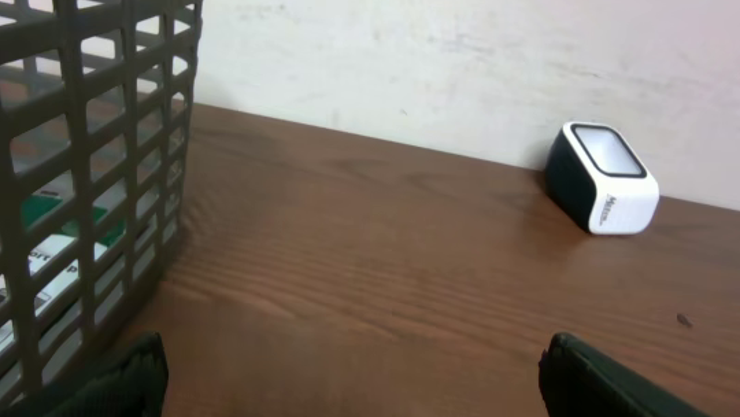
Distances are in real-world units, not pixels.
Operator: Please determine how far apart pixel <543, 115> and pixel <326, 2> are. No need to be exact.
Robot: That's roughly 31 cm.
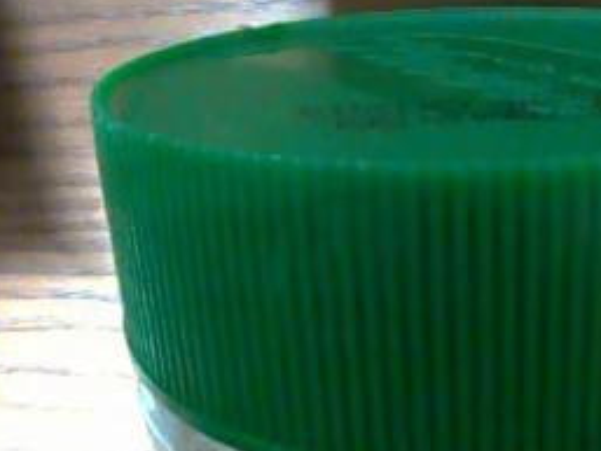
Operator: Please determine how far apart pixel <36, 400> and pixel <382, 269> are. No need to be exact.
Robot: That's roughly 12 cm.
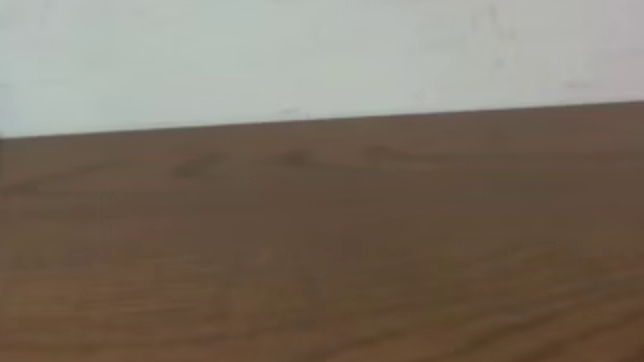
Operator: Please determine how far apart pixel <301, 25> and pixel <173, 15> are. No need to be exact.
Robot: That's roughly 11 cm.
